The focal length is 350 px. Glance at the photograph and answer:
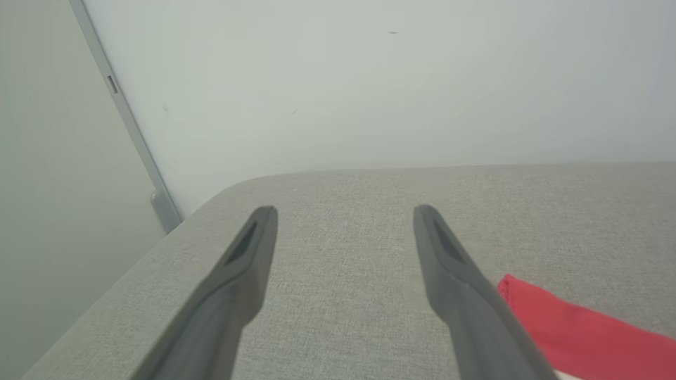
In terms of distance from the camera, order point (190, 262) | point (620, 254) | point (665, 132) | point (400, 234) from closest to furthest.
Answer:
point (620, 254), point (400, 234), point (190, 262), point (665, 132)

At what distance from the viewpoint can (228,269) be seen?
0.083 meters

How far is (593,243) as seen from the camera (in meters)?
0.272

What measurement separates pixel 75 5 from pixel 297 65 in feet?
1.494

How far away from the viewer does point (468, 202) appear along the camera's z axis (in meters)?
0.364

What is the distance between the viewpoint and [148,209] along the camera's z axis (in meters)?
0.890

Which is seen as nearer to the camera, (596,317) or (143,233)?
(596,317)

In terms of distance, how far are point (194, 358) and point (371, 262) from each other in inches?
9.95

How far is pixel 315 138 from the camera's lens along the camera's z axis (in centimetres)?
71.8

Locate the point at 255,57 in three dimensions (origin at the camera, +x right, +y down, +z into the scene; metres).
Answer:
(-0.155, -0.252, 0.662)

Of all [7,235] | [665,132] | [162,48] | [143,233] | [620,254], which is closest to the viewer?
[620,254]

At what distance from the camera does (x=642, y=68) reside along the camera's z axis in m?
0.484

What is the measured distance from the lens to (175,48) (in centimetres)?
70.2

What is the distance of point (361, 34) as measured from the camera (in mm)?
584

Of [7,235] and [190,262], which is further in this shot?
[7,235]

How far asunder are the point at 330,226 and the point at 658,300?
0.280 m

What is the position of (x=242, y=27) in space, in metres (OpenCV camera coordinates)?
(-0.174, -0.299, 0.639)

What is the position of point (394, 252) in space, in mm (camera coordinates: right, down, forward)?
(53, 58, 315)

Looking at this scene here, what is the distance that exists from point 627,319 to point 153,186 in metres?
0.958

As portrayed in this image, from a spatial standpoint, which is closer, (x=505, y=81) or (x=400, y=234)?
(x=400, y=234)

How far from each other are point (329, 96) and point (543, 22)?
1.220 ft

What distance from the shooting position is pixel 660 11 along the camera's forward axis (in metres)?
0.443

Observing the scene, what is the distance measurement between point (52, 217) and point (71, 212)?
0.039m
